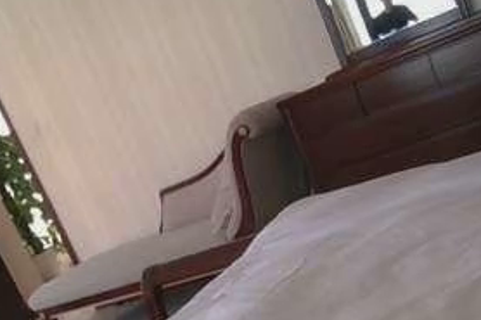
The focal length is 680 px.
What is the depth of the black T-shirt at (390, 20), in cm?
332.1
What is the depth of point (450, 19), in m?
3.264
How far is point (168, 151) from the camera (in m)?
4.240
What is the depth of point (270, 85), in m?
3.813
